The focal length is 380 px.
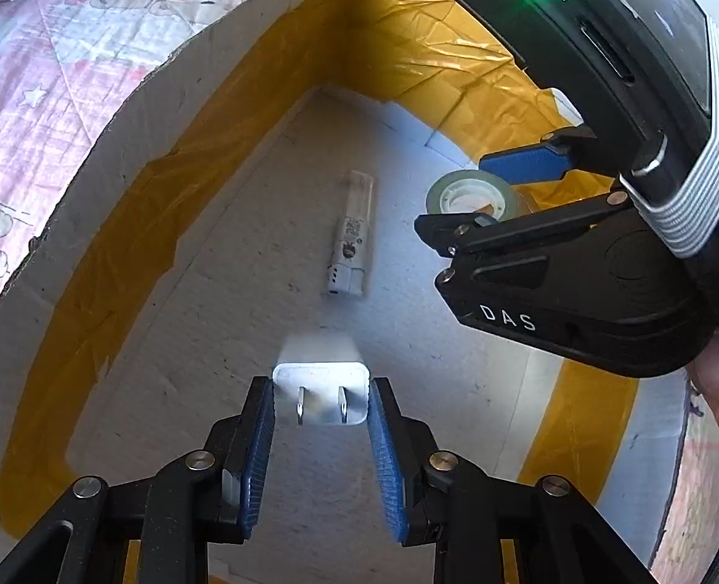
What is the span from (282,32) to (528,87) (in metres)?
0.147

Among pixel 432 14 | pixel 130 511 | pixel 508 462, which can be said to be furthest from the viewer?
pixel 508 462

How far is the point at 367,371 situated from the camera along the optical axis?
110 mm

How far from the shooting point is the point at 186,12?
0.245m

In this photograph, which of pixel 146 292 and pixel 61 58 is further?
pixel 61 58

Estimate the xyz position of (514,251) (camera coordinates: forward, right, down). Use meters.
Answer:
(0.117, 0.051, -0.013)

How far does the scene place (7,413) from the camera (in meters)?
0.066

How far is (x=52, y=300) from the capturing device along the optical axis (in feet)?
0.257

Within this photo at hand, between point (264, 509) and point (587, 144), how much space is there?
0.222m

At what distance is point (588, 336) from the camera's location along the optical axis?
77mm

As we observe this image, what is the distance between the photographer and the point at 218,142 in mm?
148

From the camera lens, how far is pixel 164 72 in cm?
8.3

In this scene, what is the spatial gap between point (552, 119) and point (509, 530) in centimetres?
22.9

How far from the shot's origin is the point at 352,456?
0.185 meters

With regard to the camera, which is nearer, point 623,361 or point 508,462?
point 623,361

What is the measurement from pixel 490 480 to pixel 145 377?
158 millimetres

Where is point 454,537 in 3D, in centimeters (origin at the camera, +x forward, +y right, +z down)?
(5.8, 1.9, 4.5)

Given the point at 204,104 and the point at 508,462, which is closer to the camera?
the point at 204,104

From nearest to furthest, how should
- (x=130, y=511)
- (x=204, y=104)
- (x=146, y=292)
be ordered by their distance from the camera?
(x=130, y=511)
(x=204, y=104)
(x=146, y=292)

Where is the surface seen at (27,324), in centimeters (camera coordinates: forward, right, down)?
(6.8, -8.2, 0.8)

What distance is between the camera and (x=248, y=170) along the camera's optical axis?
0.205 metres

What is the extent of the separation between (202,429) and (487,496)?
14.2 cm

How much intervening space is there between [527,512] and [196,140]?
0.516 feet
